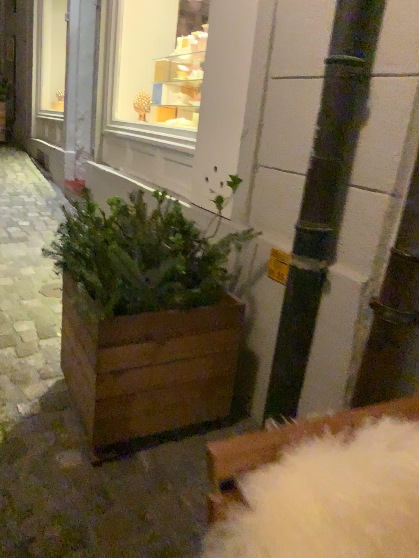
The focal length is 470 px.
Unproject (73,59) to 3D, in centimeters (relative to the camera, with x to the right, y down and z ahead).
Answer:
(-123, -199, 427)

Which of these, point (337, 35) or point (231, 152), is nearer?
point (337, 35)

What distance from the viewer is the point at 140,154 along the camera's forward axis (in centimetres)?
305

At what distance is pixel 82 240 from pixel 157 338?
40 cm

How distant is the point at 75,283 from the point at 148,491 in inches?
27.8

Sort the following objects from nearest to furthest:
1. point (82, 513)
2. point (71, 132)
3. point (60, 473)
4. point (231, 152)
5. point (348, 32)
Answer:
point (348, 32) → point (82, 513) → point (60, 473) → point (231, 152) → point (71, 132)

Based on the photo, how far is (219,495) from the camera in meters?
0.60

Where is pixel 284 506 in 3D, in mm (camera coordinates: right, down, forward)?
(87, 266, 555)

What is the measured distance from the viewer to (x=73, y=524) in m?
1.39

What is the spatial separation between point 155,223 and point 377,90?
83 cm

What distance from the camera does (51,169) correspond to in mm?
4926

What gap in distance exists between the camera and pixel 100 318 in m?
1.39

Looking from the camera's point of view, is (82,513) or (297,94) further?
(297,94)

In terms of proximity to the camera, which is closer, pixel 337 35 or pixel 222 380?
pixel 337 35

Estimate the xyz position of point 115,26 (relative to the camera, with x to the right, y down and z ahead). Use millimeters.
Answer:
(-671, -1810, 3367)

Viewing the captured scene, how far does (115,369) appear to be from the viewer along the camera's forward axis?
4.90 ft

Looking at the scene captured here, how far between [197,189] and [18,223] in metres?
1.92

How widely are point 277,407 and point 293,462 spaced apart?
1058 millimetres

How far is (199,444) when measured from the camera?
1730mm

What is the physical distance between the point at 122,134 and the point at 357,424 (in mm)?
2936

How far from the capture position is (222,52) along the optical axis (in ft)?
6.67

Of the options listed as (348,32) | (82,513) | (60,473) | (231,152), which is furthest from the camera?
(231,152)

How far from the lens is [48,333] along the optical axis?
7.33 ft
